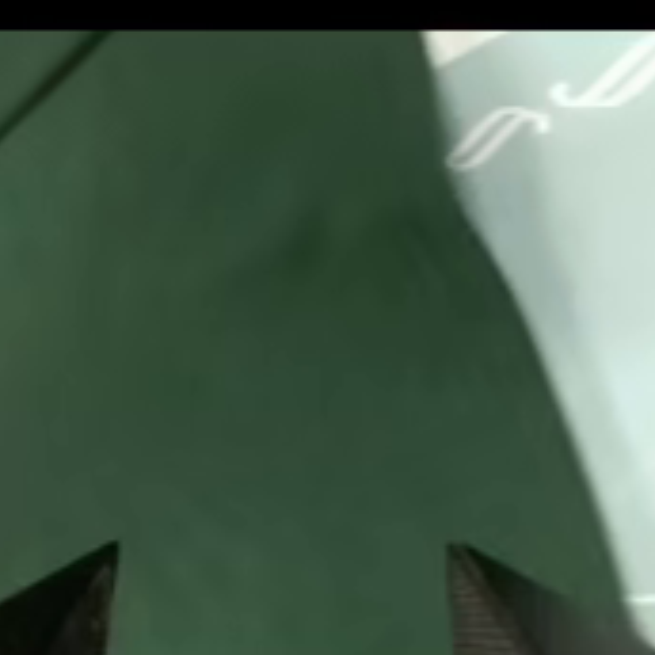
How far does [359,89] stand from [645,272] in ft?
0.273

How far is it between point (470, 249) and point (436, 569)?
3.41 inches

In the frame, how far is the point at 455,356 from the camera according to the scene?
9.05 inches

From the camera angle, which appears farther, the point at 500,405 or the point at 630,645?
the point at 500,405

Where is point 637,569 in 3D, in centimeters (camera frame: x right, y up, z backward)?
(7.9, -6.2, -22.4)

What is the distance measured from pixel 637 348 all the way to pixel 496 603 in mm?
80

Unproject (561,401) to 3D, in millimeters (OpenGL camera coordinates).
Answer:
(59, -19, -225)

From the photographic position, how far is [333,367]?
240 mm

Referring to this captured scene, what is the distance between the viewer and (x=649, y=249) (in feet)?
0.675

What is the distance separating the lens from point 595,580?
227mm

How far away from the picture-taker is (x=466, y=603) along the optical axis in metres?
0.178

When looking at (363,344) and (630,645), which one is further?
(363,344)

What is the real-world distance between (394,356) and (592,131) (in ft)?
0.236

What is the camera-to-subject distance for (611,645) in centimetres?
13.9

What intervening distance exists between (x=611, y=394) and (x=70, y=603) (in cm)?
13.7

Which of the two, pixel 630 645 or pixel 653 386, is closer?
pixel 630 645

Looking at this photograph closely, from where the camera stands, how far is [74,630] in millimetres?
154

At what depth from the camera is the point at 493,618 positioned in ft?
0.536

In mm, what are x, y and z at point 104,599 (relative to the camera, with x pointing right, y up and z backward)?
(-46, -56, -175)

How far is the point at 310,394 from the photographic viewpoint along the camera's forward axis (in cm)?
24.3

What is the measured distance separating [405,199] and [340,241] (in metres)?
0.020
